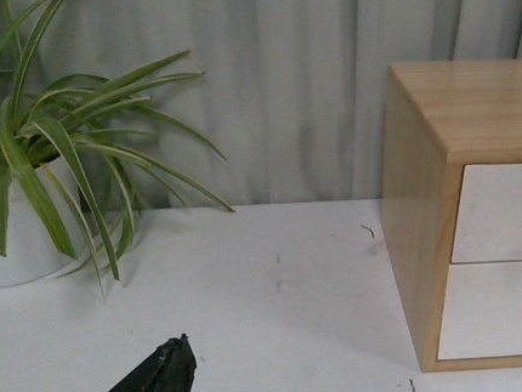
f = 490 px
Operator: Tell me the sideways distance I'd have to cover to line up with the drawer at pixel column 504, row 197. I need it in cm. Round it. Write numbers in words.
Robot: Eleven centimetres right.
Operator: Along the tool's pointing axis, how far past the tip is the drawer at pixel column 504, row 197 (cm)? Round it. Write numbers in words.
Robot: Twenty-two centimetres.
